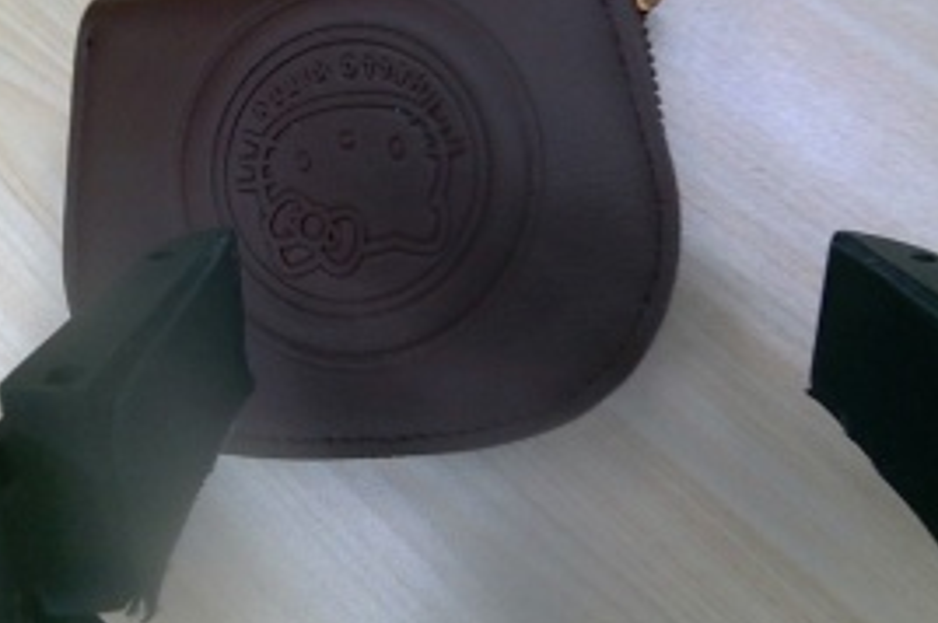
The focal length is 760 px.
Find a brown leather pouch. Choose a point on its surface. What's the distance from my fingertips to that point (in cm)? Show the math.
Where the fingertips would meet: at (521, 267), depth ≈ 11.2 cm
Brown leather pouch: at (383, 110), depth ≈ 12.7 cm
Forward = object depth - fingertip depth = 12.7 - 11.2 = 1.5 cm
Right of the fingertips ≈ -2.2 cm
Down from the fingertips ≈ -2.5 cm
Total distance = √(forward² + right² + down²) = √(1.5² + (-2.2)² + (-2.5)²) = 3.7 cm
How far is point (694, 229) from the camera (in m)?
0.142
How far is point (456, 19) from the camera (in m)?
0.126
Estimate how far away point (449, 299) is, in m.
0.122
